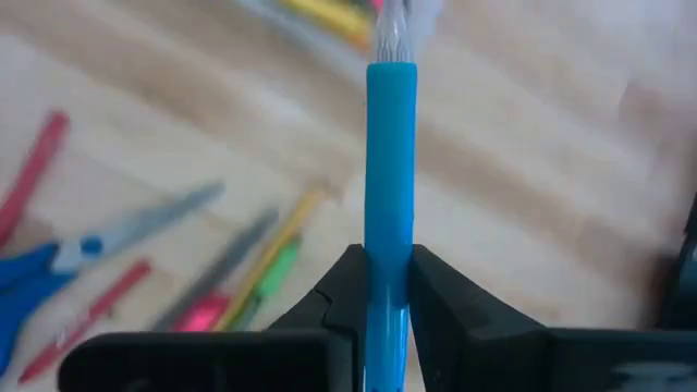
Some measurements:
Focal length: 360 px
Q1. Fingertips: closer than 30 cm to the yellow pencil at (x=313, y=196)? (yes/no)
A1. Yes.

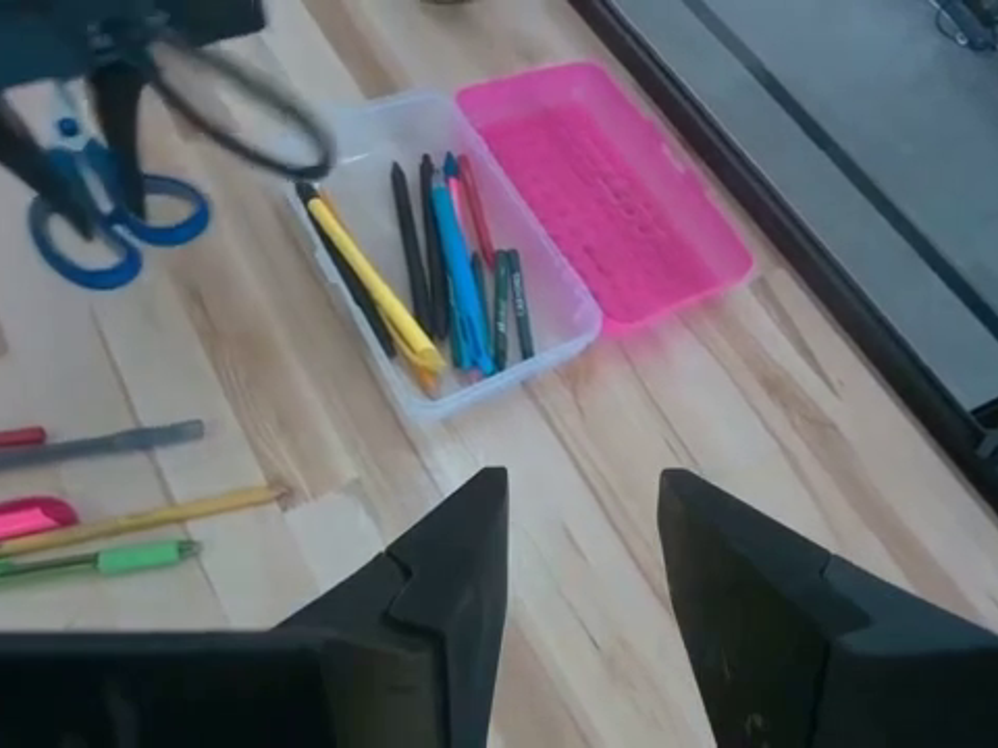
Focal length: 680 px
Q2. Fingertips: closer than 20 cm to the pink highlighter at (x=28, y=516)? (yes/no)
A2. No.

